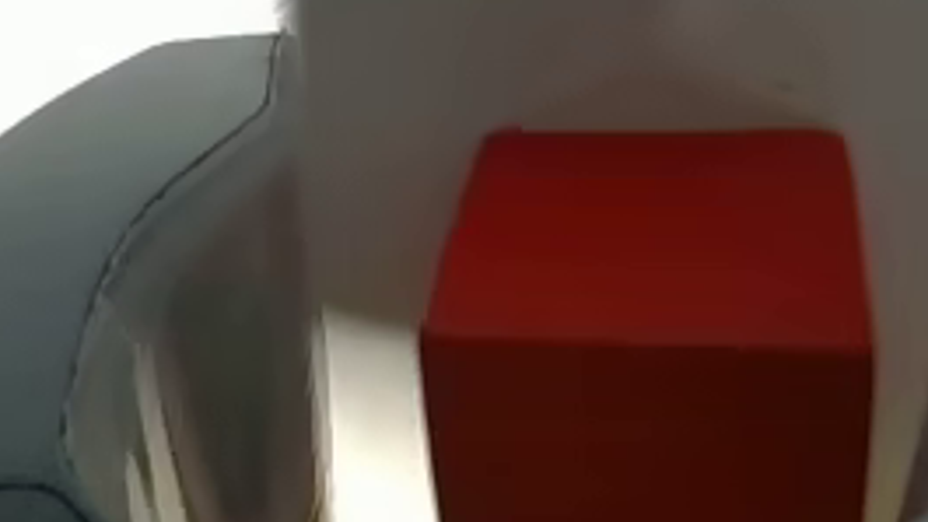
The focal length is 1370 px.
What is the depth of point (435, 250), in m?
0.169
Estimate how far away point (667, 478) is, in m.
0.124
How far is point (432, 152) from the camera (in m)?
0.162
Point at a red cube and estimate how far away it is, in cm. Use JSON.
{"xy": [649, 418], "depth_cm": 12.3}
